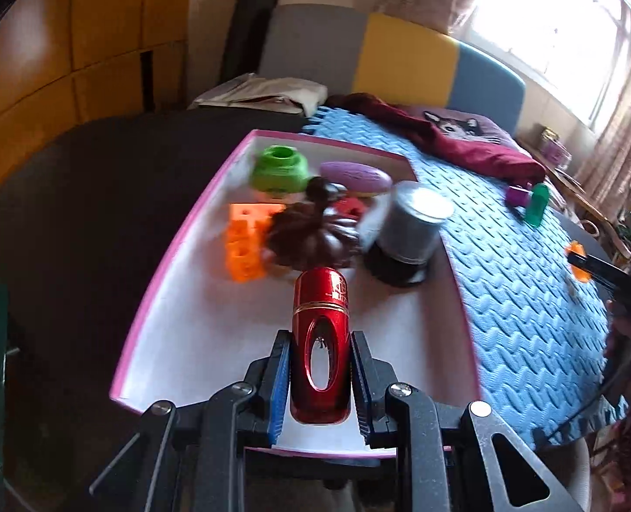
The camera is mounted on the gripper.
- nearer the camera? the spot at column 282, row 106 or the spot at column 320, row 436
- the spot at column 320, row 436
- Pick the farther one: the spot at column 348, row 381 or the spot at column 355, row 164.
- the spot at column 355, row 164
- How far is the spot at column 326, row 263 from where the picture was taken?
- 160 mm
- Between the spot at column 355, row 164 and the spot at column 348, row 381, what's the distance?
- 213 mm
- Give me the depth of the spot at column 266, row 473.
- 113 mm
- What depth would a depth sensor at the camera report for the spot at column 198, row 383?
- 124 mm
- If you measured straight from the spot at column 198, row 383 to the spot at column 282, row 106 with a ruler, what would you get?
- 579 mm
